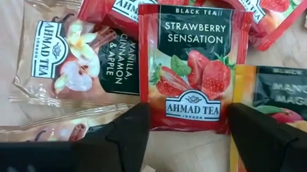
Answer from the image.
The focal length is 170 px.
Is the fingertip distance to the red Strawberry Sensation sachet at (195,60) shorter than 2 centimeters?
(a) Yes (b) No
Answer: b
